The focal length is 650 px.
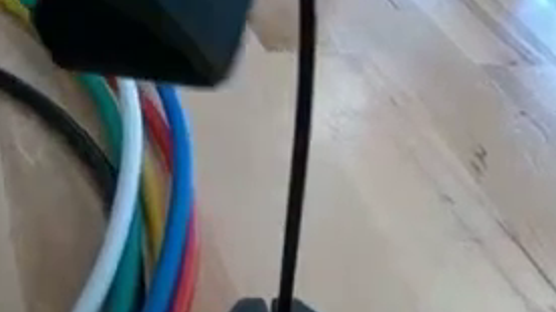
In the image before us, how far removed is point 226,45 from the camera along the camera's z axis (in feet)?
0.274

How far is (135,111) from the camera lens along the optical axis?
0.160 meters

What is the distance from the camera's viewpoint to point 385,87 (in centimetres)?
22.8

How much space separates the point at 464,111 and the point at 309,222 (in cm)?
9.2

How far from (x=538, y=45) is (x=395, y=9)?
6.6 cm

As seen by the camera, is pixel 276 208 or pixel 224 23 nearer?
pixel 224 23

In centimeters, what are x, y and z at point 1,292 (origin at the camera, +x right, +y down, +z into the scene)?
(-5.4, 2.7, 12.2)

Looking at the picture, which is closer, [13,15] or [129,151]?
[129,151]

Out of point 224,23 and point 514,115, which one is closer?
point 224,23

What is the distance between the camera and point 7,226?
13.4cm

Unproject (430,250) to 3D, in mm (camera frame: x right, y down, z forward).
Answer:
(39, 25, 170)

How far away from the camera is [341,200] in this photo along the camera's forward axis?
175 millimetres

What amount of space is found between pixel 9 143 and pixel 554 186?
16.2 cm

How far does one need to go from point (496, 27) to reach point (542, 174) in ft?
0.337

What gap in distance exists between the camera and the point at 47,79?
0.579 ft

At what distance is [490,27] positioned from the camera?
29.6 centimetres

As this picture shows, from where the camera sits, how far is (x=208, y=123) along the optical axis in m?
0.184
